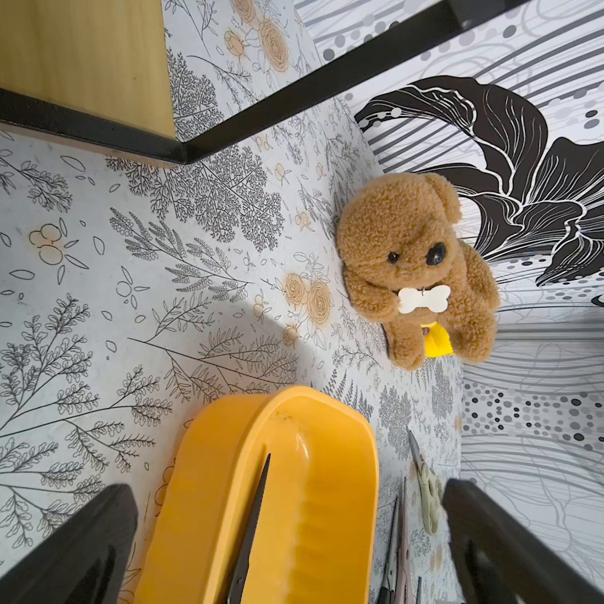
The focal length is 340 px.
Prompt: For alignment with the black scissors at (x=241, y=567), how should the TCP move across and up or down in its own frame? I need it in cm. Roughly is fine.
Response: 3 to the left, 16 down

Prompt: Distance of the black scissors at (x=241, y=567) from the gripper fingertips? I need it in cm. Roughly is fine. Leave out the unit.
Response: 17

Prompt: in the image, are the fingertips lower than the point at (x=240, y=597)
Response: no

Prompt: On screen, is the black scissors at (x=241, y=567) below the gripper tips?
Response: yes

